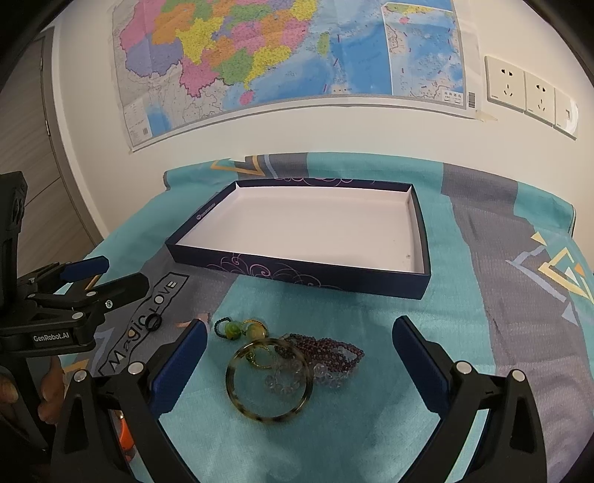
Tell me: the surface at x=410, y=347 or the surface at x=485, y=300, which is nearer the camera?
the surface at x=410, y=347
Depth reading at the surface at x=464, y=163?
30.4 centimeters
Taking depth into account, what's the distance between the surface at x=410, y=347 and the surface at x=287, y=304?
13.0 centimeters
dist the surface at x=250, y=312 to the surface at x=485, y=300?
22.6 centimeters
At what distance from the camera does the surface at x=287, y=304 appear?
20.2 centimeters
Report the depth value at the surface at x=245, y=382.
14.9 centimeters
